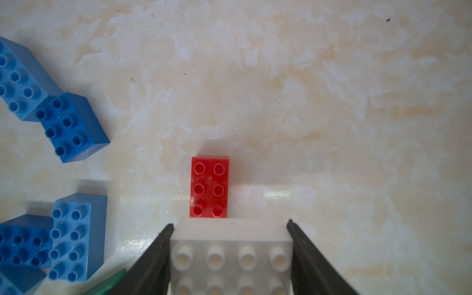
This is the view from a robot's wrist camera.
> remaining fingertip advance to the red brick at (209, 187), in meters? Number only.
0.044
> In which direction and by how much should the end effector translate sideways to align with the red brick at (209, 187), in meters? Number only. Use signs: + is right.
-0.019
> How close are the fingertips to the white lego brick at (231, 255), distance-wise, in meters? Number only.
0.021
